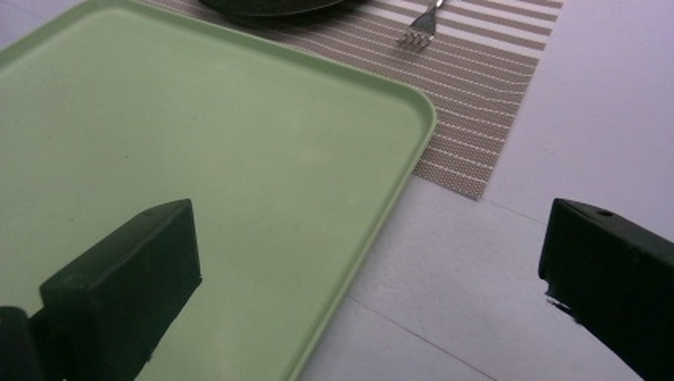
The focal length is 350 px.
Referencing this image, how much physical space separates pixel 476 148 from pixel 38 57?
394 mm

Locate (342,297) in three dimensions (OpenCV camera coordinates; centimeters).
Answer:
(0.3, 5.8, 18.5)

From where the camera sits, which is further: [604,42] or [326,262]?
[604,42]

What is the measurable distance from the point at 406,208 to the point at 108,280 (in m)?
0.174

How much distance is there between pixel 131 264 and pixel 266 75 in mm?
244

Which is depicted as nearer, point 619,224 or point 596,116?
point 619,224

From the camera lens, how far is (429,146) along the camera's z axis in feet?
0.774

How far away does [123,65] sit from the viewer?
0.304 meters

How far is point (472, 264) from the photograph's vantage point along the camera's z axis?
0.626ft

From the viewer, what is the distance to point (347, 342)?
0.566 feet

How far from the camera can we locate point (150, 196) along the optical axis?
22.6 centimetres

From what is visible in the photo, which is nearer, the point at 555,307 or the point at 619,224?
the point at 619,224

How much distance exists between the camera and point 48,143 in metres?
0.258

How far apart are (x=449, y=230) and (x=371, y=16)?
0.220 m

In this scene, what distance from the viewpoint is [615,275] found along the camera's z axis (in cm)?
7.1

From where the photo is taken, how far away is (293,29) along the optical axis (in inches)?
12.42

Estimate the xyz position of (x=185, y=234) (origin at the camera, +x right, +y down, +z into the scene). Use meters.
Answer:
(-0.036, 0.011, 0.082)

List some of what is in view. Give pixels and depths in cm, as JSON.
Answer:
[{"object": "placemat", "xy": [485, 72], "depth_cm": 27.2}, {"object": "fork tines", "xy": [417, 32], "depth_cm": 30.0}]
